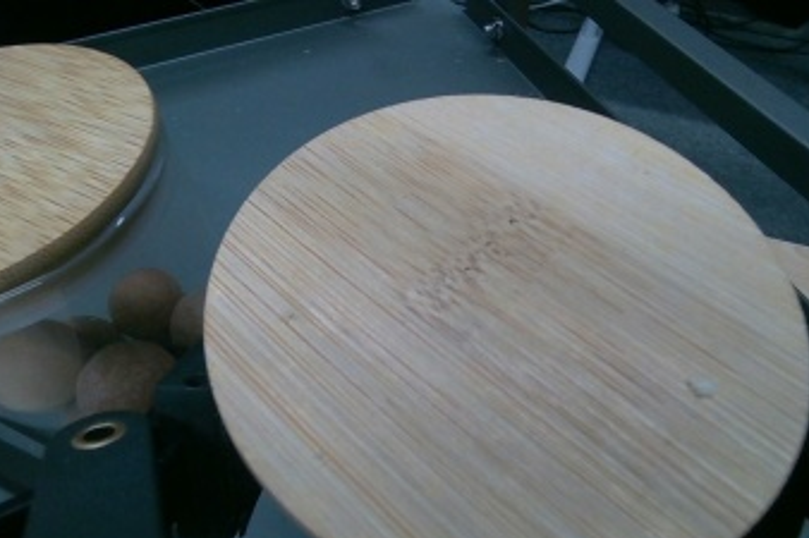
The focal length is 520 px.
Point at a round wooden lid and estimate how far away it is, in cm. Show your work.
Position in the image: (508, 340)
Edge pixels: (207, 333), (805, 333)
Size in the image = 805 - 207 = 598 px
Physical size ≈ 7.9 cm
Distance from the camera = focal length · physical size / size in the image = 520 · 7.9 / 598 = 6.9 cm
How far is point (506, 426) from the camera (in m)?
0.06
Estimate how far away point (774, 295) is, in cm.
7.0
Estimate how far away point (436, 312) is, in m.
0.07
